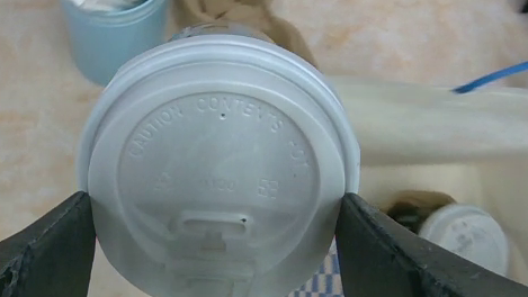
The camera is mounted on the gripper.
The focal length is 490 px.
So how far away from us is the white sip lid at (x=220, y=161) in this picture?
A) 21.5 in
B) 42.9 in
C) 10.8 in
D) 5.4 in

D

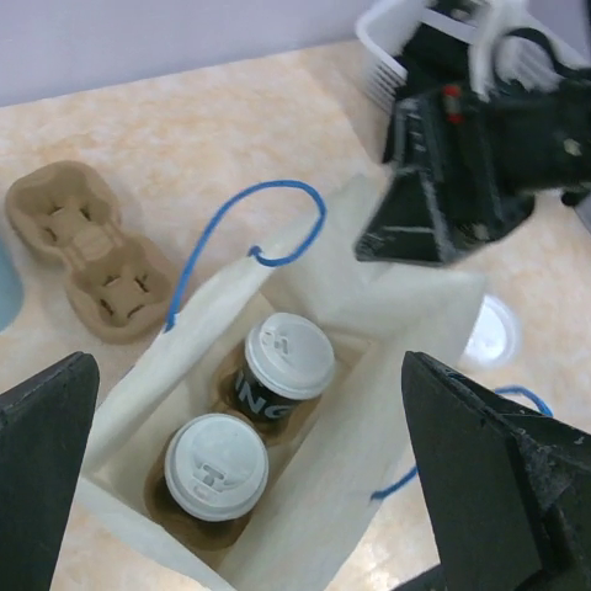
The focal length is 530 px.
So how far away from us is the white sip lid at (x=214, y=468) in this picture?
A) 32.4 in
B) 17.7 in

B

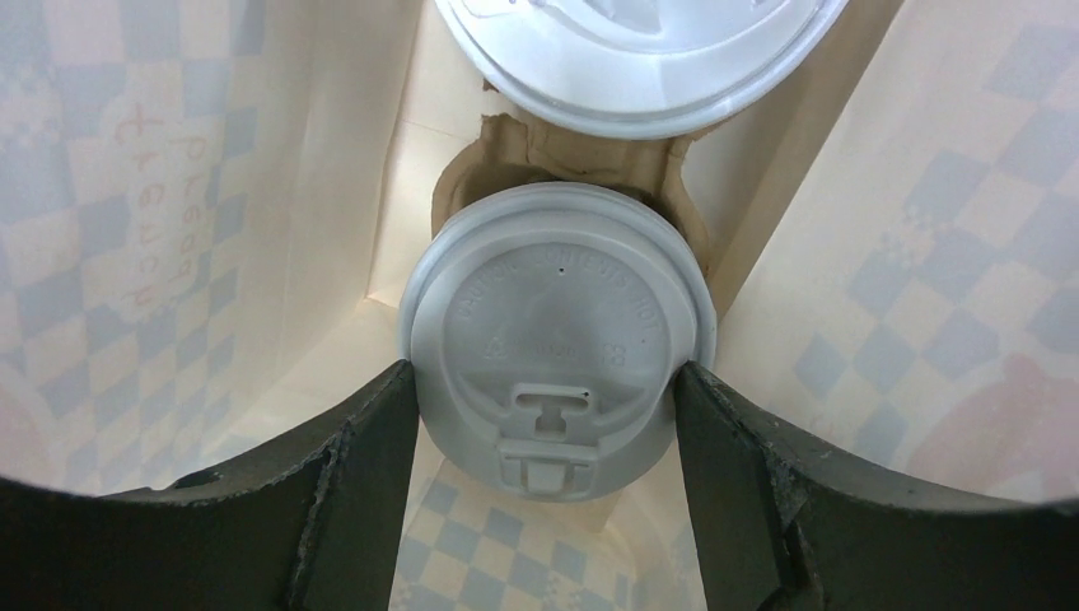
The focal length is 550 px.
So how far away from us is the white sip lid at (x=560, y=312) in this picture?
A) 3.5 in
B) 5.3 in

B

